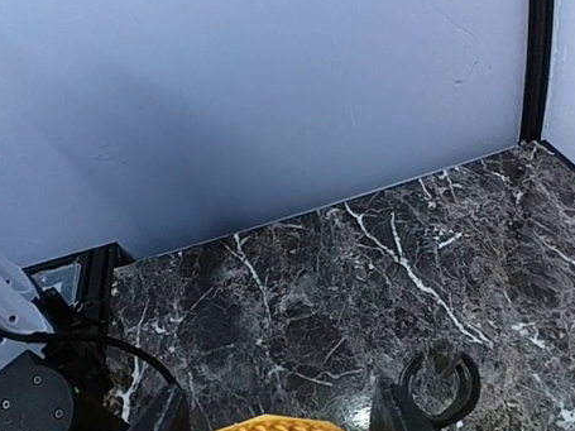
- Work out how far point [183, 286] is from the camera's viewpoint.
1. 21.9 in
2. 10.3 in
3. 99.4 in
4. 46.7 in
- 1
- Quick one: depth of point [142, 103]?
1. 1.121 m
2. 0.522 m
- 2
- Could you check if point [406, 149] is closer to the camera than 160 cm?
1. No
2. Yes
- 2
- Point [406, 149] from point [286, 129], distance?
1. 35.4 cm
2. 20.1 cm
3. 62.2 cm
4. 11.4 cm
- 2
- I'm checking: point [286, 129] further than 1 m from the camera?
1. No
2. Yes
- 1
